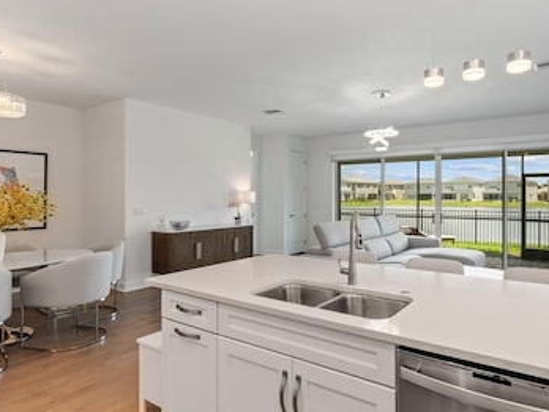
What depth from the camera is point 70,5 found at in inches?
104

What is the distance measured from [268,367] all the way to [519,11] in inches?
112

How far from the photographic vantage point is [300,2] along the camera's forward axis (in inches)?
96.0

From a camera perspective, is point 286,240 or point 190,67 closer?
point 190,67

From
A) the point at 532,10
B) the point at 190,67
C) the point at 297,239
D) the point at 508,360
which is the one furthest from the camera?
the point at 297,239

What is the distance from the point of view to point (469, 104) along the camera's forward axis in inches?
199

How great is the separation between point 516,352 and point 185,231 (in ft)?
16.5

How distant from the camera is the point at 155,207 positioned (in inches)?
226

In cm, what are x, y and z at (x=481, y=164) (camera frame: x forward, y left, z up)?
(641, -388, 77)

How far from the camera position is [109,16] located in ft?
9.18

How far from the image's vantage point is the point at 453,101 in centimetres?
491

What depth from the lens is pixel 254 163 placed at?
8274mm

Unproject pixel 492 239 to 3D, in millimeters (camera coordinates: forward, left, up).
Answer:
(6925, -4399, -651)

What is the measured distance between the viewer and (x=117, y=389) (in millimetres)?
2760

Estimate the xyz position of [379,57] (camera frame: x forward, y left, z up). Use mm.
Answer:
(3363, -1025, 1418)

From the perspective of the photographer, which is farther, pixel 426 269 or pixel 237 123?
pixel 237 123

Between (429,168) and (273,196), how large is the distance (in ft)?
10.9

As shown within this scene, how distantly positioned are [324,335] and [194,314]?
76cm

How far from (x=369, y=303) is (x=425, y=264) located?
3.38 feet

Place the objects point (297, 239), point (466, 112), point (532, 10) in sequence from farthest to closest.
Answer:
1. point (297, 239)
2. point (466, 112)
3. point (532, 10)

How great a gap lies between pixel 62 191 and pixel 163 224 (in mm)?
1532

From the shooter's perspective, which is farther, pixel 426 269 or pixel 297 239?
pixel 297 239

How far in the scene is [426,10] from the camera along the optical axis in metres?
2.45
